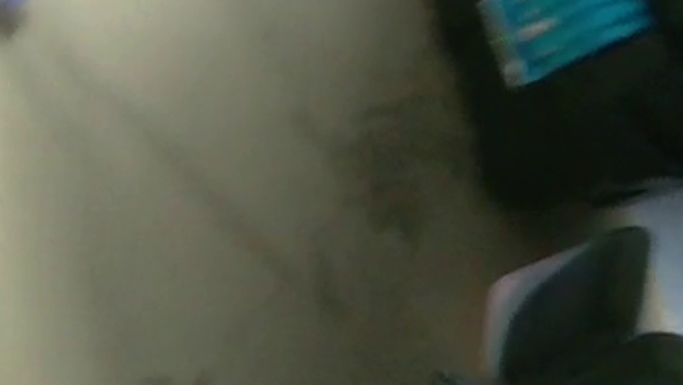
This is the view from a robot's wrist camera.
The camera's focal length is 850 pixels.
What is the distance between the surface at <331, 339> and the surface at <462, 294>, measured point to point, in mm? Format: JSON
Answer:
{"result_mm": 117}
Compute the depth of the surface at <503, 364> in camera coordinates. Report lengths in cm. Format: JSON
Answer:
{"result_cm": 51.9}
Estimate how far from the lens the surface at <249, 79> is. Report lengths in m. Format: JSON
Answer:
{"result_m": 0.489}
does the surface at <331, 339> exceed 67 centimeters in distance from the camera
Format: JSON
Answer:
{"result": false}
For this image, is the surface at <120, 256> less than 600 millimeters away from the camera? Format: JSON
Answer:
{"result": true}
